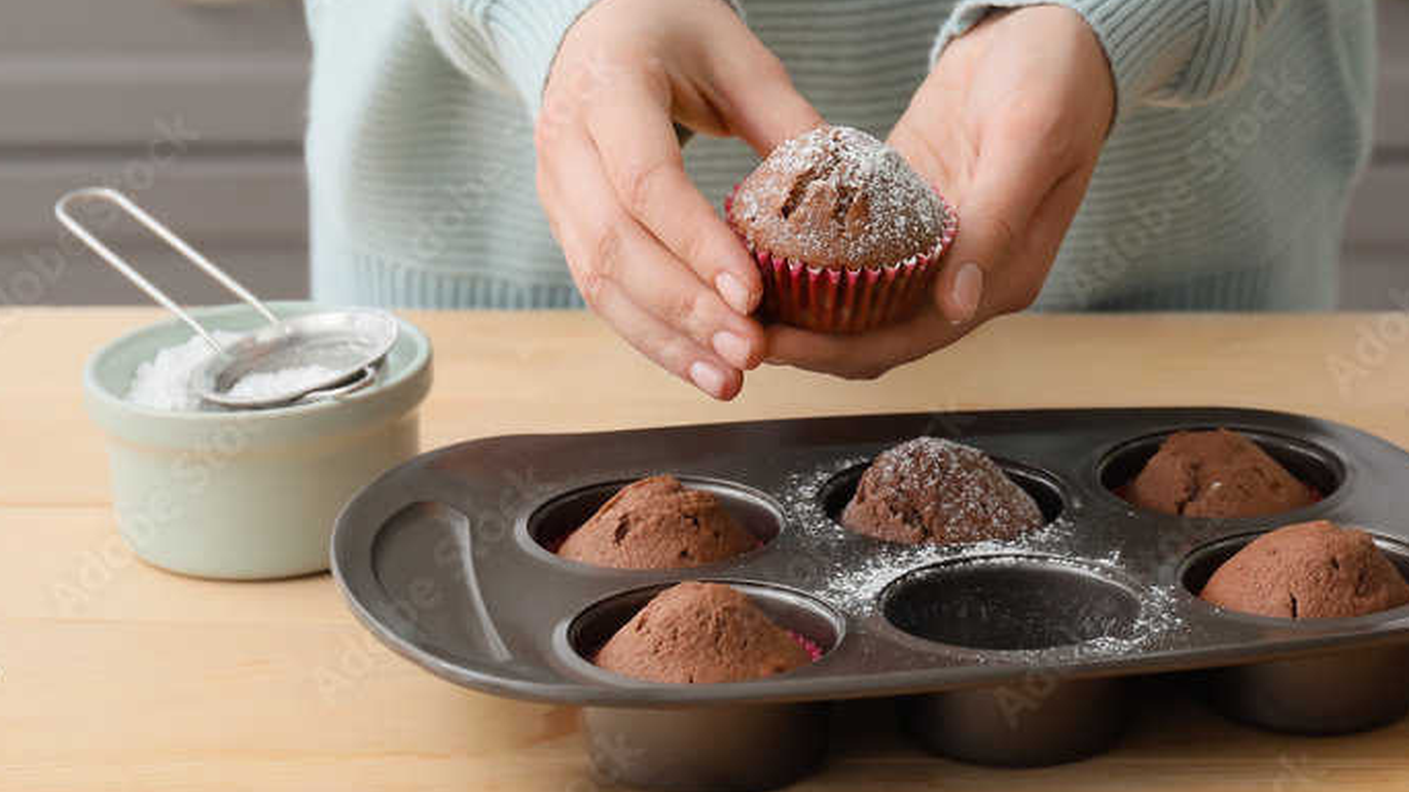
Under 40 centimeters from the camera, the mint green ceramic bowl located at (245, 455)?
no
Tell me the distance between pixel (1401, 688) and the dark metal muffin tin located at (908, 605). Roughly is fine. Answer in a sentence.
The actual distance between pixel (1401, 688) and the dark metal muffin tin located at (908, 605) is close to 13 centimeters.
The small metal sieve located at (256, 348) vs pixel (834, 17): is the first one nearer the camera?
yes
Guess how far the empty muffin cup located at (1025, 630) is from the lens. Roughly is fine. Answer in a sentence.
From the lens, the empty muffin cup located at (1025, 630) is about 80 centimeters away.
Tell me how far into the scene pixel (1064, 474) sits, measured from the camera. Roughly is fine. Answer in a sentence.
Relative to the camera, pixel (1064, 474) sits at a depth of 85 centimeters.
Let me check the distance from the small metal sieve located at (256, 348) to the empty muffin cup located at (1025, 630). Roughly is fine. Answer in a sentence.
As the crow flies, the small metal sieve located at (256, 348) to the empty muffin cup located at (1025, 630) is 26 centimeters.
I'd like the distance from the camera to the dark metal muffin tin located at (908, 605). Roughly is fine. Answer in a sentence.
The distance from the camera to the dark metal muffin tin located at (908, 605) is 79 centimeters.
